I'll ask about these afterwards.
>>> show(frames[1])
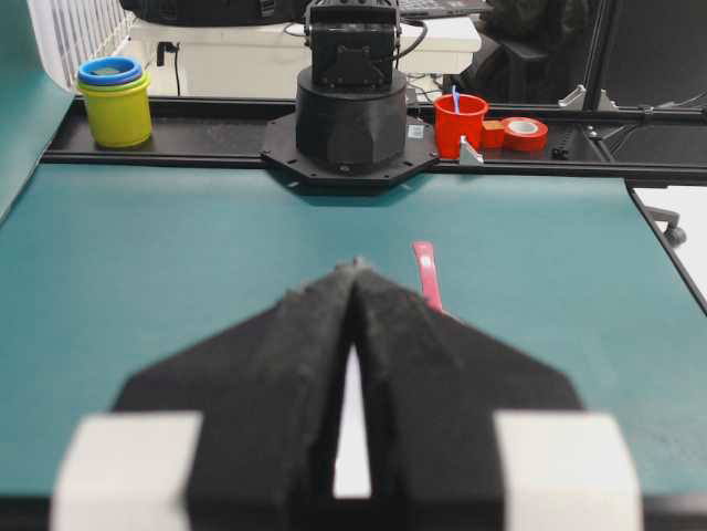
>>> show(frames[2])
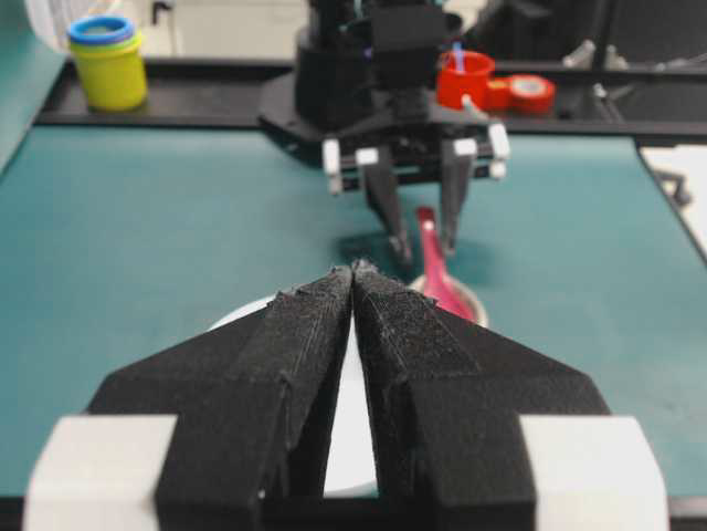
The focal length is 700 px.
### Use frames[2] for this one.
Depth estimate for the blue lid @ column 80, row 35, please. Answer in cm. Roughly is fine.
68 cm

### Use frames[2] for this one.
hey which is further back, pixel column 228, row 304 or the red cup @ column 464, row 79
the red cup @ column 464, row 79

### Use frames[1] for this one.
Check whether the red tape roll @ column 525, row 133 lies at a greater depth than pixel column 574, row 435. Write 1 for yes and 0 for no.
1

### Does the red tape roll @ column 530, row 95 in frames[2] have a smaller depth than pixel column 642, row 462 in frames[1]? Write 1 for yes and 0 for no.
0

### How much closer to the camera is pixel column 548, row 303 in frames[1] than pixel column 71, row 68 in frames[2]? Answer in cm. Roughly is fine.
18 cm

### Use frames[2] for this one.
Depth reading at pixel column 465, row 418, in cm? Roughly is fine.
6 cm

